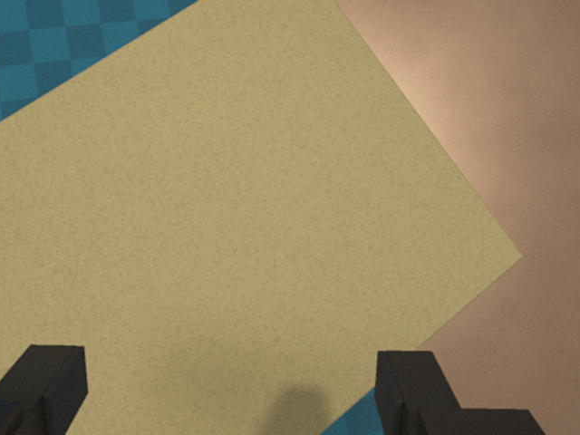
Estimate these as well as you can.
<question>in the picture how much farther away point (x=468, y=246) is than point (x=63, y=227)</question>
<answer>2.6 centimeters</answer>
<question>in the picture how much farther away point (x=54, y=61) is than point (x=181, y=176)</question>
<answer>4.9 centimeters</answer>
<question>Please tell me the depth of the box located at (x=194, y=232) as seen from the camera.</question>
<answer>17.4 centimeters</answer>
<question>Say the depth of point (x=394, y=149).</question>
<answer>19.2 centimeters</answer>
